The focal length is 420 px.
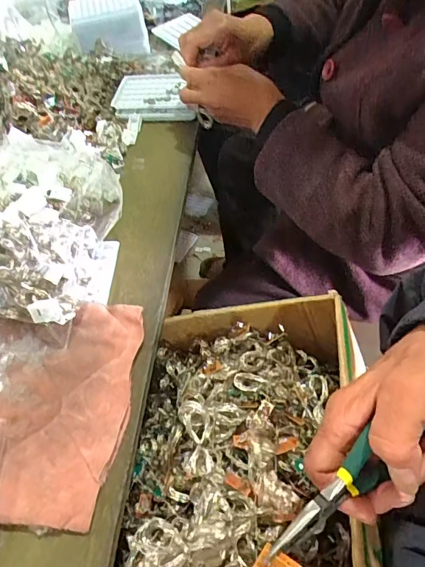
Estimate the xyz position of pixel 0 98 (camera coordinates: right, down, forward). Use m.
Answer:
(-0.308, -0.268, 0.610)

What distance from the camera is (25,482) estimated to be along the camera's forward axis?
33.9 centimetres

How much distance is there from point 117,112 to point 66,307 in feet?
1.26

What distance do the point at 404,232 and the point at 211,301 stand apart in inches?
13.24

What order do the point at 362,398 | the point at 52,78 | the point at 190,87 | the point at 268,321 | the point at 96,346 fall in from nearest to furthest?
the point at 362,398 → the point at 96,346 → the point at 268,321 → the point at 190,87 → the point at 52,78

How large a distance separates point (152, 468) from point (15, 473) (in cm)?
11.7

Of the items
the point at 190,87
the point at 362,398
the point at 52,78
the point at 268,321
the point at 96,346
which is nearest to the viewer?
the point at 362,398

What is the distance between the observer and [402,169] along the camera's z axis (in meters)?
0.45

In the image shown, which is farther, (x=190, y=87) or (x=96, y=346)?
(x=190, y=87)

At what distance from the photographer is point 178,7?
2.919 ft

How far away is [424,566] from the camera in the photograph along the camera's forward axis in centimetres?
29.7

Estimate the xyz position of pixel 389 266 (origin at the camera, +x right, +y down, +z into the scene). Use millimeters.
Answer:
(209, -20, 497)

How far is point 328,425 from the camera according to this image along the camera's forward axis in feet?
0.82

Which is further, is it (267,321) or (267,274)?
(267,274)

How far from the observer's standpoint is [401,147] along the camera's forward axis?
1.489 feet

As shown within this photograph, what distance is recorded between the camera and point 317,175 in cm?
50.0

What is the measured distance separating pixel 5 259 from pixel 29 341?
8.6 cm

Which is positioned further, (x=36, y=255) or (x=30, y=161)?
(x=30, y=161)

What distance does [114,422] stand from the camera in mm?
365

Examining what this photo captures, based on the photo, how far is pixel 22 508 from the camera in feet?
1.07

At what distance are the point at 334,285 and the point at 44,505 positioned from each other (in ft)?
1.59

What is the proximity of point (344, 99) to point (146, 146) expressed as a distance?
28.3cm

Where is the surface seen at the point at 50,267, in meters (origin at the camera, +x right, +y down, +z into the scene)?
(-0.169, -0.017, 0.437)
